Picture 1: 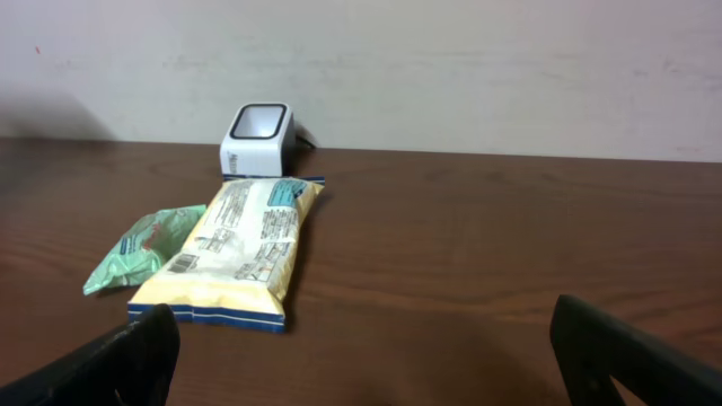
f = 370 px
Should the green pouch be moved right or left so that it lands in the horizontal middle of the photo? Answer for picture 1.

right

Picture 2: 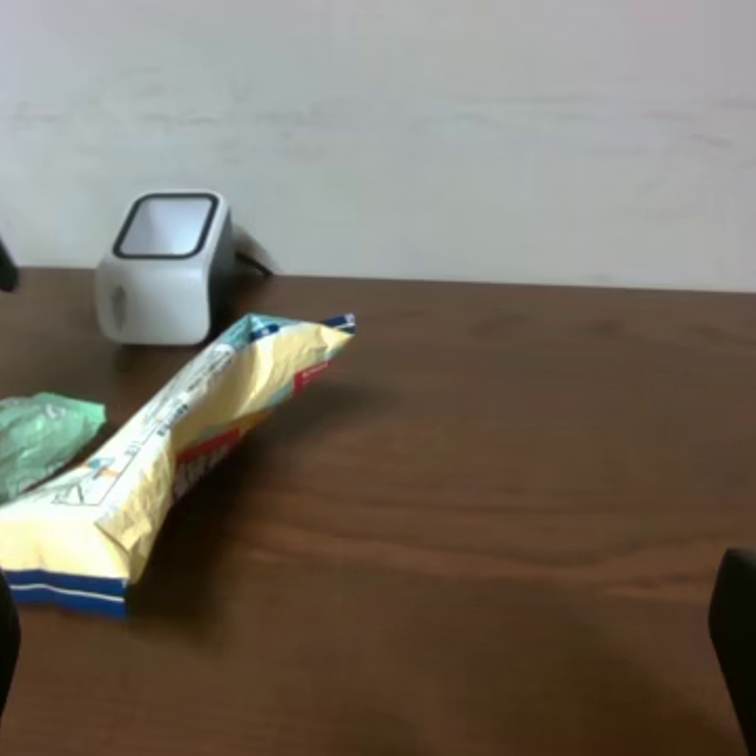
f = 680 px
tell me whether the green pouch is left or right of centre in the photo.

left

